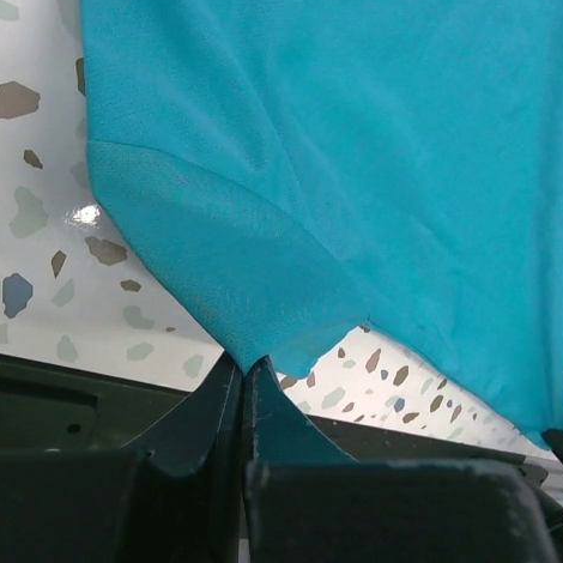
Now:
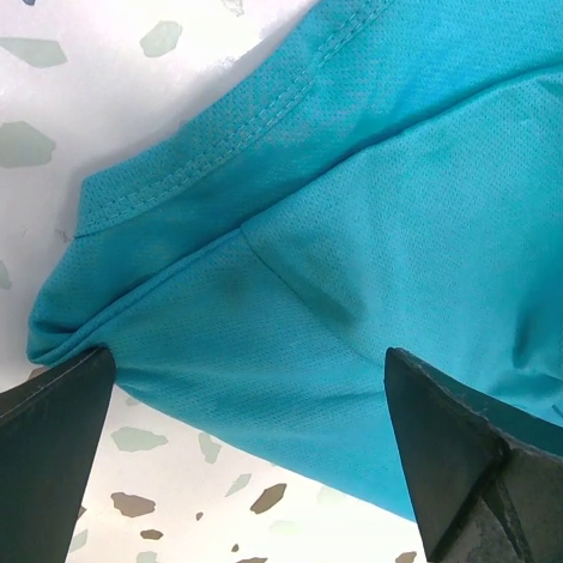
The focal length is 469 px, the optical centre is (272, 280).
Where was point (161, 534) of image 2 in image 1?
[139, 285]
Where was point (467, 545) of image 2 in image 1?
on the gripper
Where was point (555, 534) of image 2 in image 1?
on the gripper
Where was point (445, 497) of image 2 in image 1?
on the gripper
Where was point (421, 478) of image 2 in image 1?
on the gripper
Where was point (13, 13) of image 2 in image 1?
out of view
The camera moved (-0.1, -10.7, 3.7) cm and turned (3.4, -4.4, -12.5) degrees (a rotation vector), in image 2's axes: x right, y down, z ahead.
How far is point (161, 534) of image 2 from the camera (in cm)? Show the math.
Same point in image 1: (139, 285)
Lens distortion: small
With the camera's turn undone = (139, 285) rotated by (-3.4, 4.4, 12.5) degrees = (176, 288)
Disparity in y = 288 - 534 = -246 px
Pixels from centre = 288 - 280 = 8 px
Depth = (focal length × move down - pixels from centre × move ahead) / disparity = (469 × (-10.7) - 8 × 3.7) / (-246) = (-5018.3 - 29.6) / (-246) = -5047.9 / (-246) = 20.5 cm
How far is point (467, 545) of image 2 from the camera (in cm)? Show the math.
Same point in image 1: it moves with the camera, so can't triangulate
Depth by eye ≈ 8.8 cm
